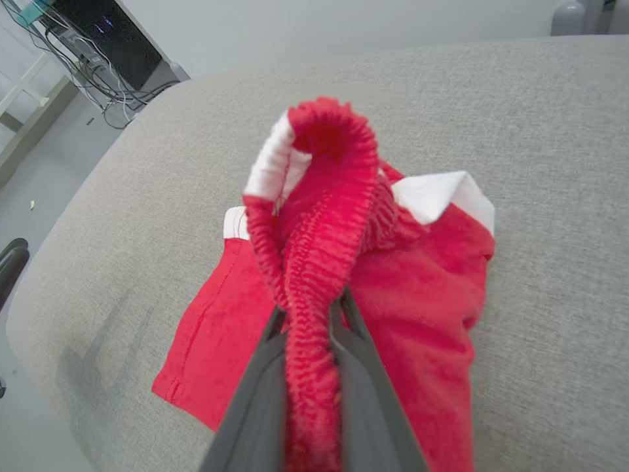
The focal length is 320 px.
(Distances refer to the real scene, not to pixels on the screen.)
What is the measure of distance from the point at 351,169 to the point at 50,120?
2714mm

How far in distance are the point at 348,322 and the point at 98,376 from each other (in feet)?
1.018

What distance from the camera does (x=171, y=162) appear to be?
15.80 inches

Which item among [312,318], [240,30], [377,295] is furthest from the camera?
[240,30]

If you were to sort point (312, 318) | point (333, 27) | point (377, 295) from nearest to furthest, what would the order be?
point (312, 318)
point (377, 295)
point (333, 27)

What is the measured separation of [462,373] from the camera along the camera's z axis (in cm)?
12.8

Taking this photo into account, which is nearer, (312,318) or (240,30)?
(312,318)

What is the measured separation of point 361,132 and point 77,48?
6.210ft

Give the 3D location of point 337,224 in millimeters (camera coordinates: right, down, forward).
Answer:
(6, -3, 93)

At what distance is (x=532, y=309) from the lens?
0.530 feet

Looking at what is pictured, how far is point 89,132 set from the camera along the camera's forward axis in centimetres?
171.7

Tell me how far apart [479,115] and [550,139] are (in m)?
0.053

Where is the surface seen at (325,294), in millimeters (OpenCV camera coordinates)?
(3, 16, 86)

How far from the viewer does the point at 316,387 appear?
0.070 meters

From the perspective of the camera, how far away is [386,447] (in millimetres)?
52

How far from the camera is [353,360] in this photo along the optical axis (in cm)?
7.1

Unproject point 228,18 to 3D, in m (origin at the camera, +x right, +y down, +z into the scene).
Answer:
(-0.193, -0.488, 0.753)

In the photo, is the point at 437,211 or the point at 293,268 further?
the point at 437,211

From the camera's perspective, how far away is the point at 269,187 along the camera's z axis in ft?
0.285

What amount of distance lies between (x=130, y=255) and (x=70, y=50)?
66.02 inches

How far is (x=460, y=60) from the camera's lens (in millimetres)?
296

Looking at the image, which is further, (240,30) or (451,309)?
(240,30)

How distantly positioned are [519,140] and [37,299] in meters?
0.558
